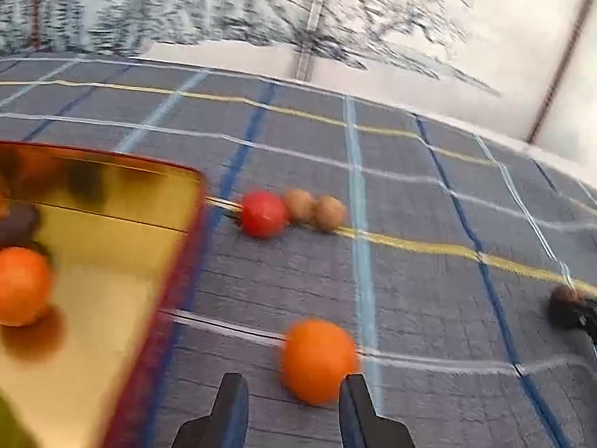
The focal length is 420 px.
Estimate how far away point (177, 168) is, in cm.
22.9
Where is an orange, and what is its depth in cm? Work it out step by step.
Pixel: (319, 362)
Opposite edges: (290, 394), (340, 327)
Apparent size = sqrt((340 - 290)**2 + (394 - 327)**2) = 84 px
True size ~ 3.8 cm
Distance from the camera = focal length * true size / apparent size = 420 * 3.8 / 84 = 19.0 cm
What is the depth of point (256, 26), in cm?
61.5
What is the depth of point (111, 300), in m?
0.212
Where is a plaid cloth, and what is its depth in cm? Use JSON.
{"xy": [447, 267], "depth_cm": 29.8}
